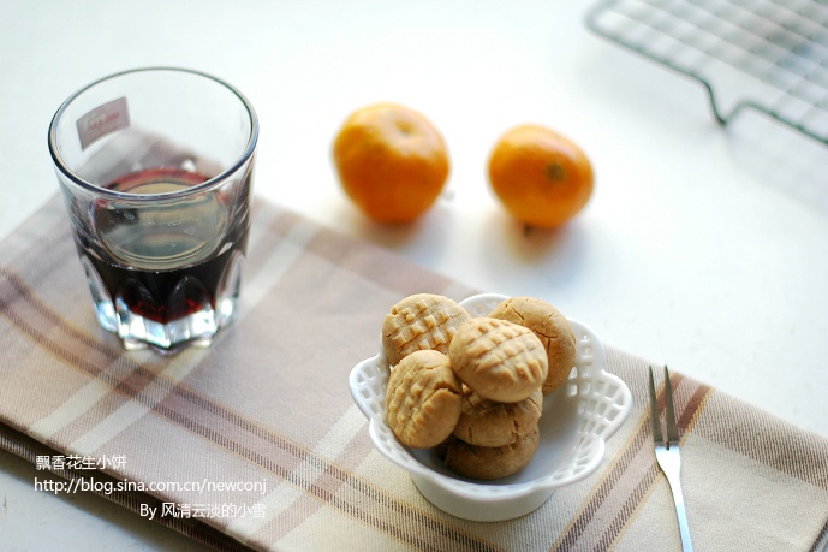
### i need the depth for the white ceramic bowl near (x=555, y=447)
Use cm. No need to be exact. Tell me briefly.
The white ceramic bowl near (x=555, y=447) sits 53 cm from the camera.

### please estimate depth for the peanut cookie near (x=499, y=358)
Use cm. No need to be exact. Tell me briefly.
From the lens, the peanut cookie near (x=499, y=358) is about 49 cm away.

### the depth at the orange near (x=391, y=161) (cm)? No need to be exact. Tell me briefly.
The orange near (x=391, y=161) sits 64 cm from the camera.

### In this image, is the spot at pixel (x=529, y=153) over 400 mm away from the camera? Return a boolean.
true

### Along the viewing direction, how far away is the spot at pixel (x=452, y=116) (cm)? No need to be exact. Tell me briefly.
In camera coordinates, the spot at pixel (x=452, y=116) has a depth of 76 cm.

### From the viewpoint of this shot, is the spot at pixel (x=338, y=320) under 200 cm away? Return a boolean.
true

